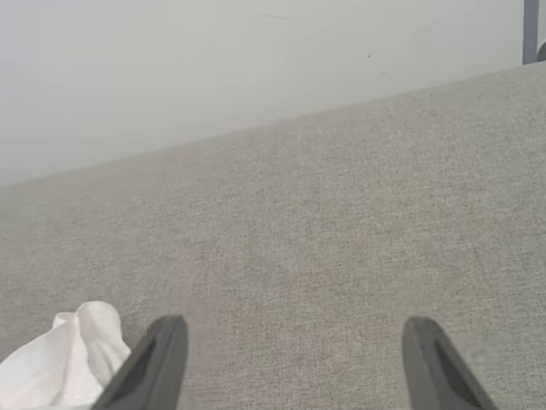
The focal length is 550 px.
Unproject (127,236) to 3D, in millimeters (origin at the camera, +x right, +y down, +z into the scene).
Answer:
(-99, 22, 381)

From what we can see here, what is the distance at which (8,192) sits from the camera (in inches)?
20.10

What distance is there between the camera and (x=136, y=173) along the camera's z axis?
46.1 cm

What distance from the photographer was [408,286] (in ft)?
0.924

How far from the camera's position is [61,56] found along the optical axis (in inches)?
24.88

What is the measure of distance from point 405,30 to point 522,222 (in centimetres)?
36.4

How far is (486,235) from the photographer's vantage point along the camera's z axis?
295 mm

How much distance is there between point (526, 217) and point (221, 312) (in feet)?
0.570

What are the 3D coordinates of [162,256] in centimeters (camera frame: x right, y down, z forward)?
(-6.9, 3.3, 35.4)

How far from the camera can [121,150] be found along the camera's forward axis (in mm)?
699

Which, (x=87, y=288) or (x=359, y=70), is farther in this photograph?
(x=359, y=70)

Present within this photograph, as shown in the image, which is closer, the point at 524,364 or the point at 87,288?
the point at 524,364

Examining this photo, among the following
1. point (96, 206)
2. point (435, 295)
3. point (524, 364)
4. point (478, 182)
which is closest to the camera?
point (524, 364)

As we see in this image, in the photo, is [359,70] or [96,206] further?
[359,70]

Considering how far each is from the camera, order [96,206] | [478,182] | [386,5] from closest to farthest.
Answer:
[478,182] < [96,206] < [386,5]

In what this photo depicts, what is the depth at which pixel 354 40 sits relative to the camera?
0.613m

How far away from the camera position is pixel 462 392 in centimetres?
9.2

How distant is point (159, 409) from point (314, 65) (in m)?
0.577

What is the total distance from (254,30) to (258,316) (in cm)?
40.1

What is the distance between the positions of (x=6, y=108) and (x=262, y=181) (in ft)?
1.401

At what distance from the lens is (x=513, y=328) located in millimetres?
249

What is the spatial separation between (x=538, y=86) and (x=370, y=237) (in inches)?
7.82

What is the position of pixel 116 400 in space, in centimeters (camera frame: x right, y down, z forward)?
(-2.5, 3.1, 8.6)
